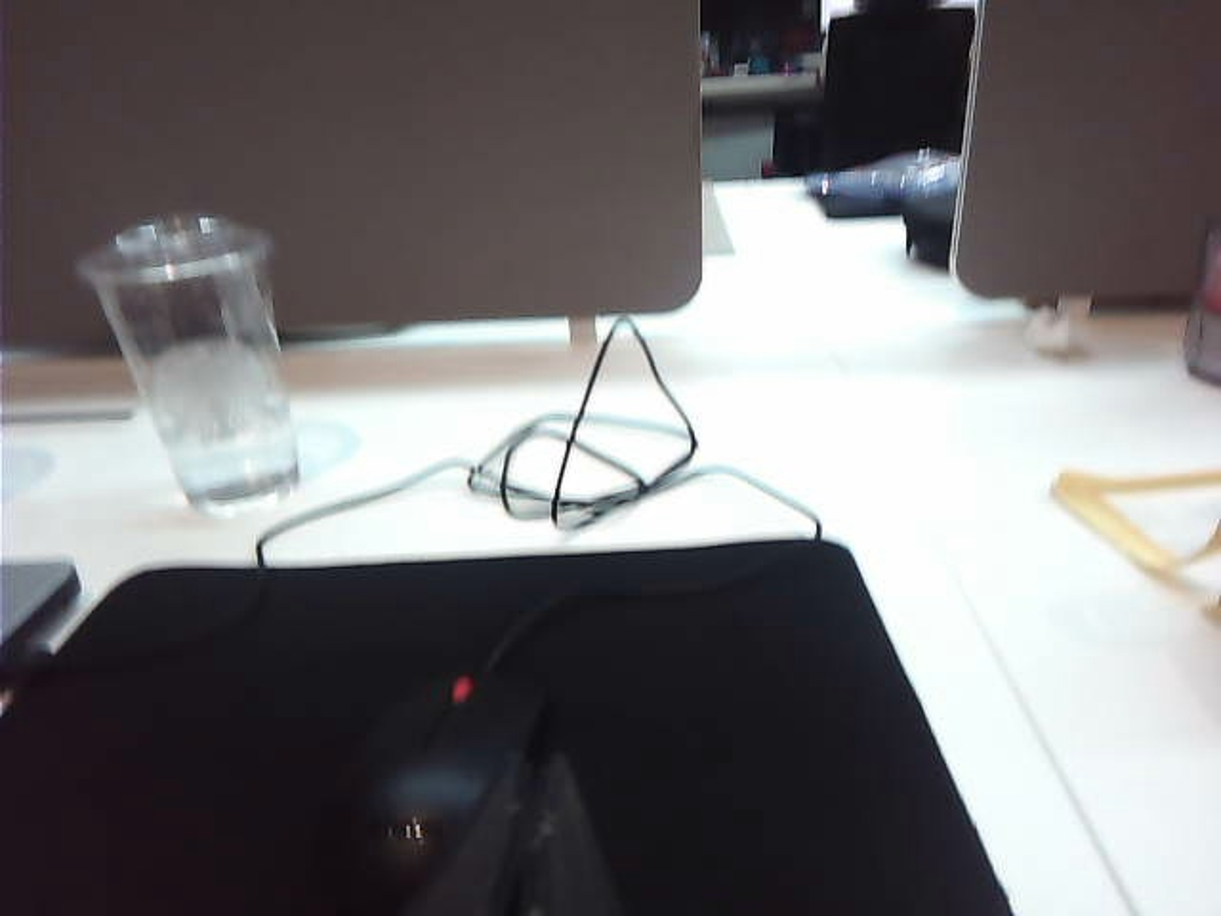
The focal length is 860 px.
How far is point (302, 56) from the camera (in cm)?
62.2
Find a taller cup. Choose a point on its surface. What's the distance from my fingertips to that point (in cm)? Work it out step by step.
Where the fingertips would meet: pixel (540, 793), depth ≈ 9.6 cm
Taller cup: pixel (199, 374), depth ≈ 45.3 cm
Ahead = object depth − fingertip depth = 45.3 − 9.6 = 35.7 cm
Right of the fingertips ≈ -21.1 cm
Down from the fingertips ≈ -7.9 cm
Distance = √(ahead² + right² + down²) = √(35.7² + (-21.1)² + (-7.9)²) = 42.2 cm
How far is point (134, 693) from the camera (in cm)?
35.2
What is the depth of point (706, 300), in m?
0.81
